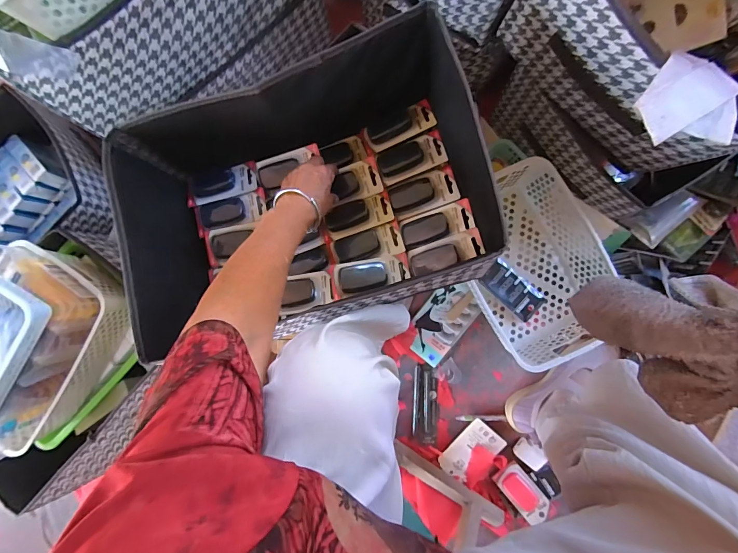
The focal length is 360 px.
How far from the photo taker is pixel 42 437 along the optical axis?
585 millimetres

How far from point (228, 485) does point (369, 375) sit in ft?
0.420

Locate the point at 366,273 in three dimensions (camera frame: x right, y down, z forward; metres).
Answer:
(-0.004, -0.005, 0.489)

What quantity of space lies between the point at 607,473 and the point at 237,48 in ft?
2.387

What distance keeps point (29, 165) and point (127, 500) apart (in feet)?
2.679

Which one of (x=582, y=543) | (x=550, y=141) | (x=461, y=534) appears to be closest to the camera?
(x=582, y=543)

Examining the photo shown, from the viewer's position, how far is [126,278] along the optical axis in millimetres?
401

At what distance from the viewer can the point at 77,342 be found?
551mm

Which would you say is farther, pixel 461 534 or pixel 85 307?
pixel 461 534

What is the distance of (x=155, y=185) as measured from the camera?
500 mm

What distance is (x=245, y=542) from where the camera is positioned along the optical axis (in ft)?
0.483

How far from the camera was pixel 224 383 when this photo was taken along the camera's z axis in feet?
0.772

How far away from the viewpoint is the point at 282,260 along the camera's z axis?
0.365m

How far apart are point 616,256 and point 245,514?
2.042 ft

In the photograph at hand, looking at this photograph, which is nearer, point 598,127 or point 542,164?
point 598,127

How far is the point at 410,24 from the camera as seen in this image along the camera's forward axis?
0.407 meters

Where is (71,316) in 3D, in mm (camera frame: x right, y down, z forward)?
(-423, 56, 508)

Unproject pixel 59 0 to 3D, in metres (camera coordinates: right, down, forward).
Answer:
(-0.328, -0.293, 0.378)

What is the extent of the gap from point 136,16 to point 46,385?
550 mm

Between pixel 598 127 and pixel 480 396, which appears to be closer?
pixel 598 127

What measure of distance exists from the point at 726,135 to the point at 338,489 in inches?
17.53

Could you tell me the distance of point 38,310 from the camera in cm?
48.3

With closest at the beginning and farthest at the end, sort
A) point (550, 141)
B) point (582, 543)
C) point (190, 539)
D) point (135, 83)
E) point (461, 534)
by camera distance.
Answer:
point (190, 539)
point (582, 543)
point (135, 83)
point (550, 141)
point (461, 534)
